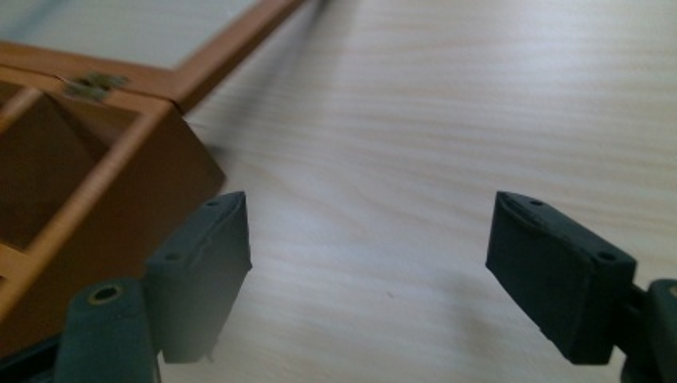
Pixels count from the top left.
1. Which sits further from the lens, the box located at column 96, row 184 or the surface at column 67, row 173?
The surface at column 67, row 173.
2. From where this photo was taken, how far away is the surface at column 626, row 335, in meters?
0.062 meters.
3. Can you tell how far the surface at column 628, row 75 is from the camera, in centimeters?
16.4 centimeters.
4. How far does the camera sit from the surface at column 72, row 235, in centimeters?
10.5 centimeters.
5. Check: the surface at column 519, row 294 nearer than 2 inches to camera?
No.
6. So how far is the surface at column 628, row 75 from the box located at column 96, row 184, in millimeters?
229 millimeters.
